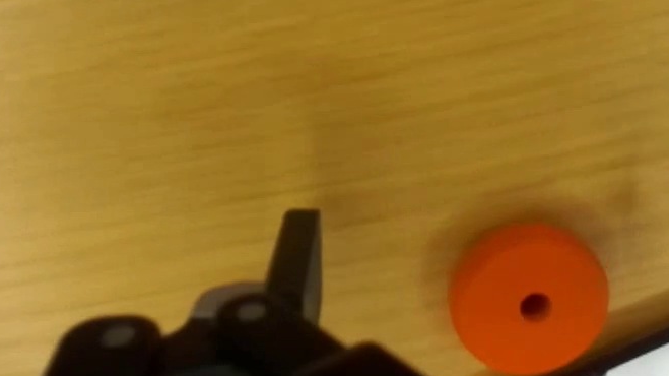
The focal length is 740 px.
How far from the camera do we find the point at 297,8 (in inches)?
6.33

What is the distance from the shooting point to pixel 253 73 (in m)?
0.166

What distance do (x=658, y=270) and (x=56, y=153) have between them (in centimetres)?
14.7

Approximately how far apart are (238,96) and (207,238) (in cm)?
3.5

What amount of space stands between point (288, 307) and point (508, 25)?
8.3cm

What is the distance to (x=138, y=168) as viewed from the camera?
17.3cm

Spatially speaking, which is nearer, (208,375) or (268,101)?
(208,375)

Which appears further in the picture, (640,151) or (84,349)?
(640,151)

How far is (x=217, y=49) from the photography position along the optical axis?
164 mm

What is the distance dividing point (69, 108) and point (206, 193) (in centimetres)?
3.5

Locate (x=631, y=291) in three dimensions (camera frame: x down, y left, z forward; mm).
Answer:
(26, -75, 185)

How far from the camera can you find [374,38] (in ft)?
0.535

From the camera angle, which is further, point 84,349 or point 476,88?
point 476,88

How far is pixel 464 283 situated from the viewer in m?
0.177

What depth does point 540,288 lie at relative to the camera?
0.570ft

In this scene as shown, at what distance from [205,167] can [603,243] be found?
98 millimetres

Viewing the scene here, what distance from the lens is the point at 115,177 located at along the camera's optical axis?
173 millimetres

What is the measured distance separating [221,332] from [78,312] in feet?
0.277

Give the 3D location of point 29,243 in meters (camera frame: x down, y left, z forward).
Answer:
(0.012, 0.070, 0.179)

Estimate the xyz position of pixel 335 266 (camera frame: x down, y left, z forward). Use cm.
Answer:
(1.9, 0.0, 18.2)

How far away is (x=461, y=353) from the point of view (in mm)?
191
